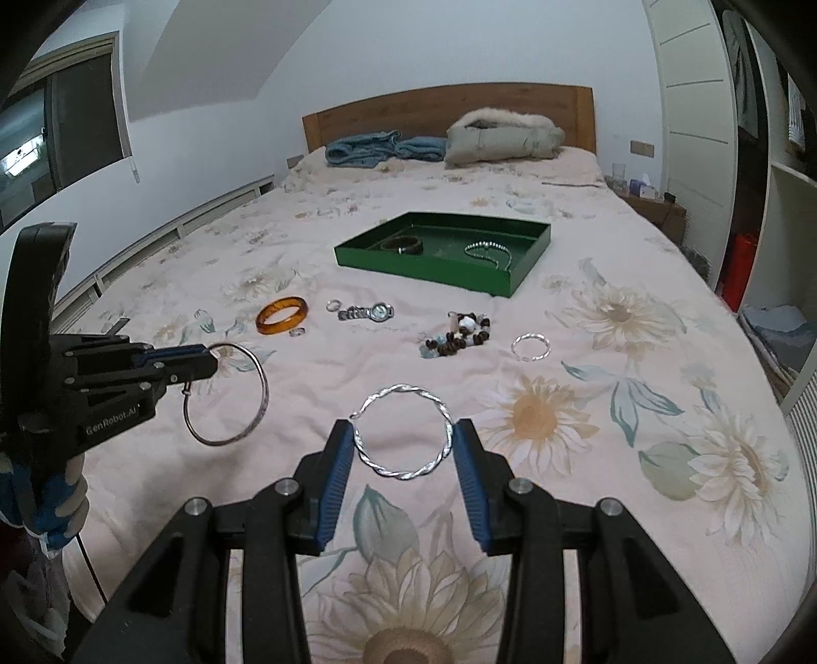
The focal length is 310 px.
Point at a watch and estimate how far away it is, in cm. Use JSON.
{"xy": [378, 312], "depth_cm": 36.8}
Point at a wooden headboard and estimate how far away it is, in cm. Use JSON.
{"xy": [427, 111], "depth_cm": 146.1}
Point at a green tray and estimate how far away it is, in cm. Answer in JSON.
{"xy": [447, 234], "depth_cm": 55.7}
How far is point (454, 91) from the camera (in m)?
1.338
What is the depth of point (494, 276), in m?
0.347
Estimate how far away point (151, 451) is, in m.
0.237
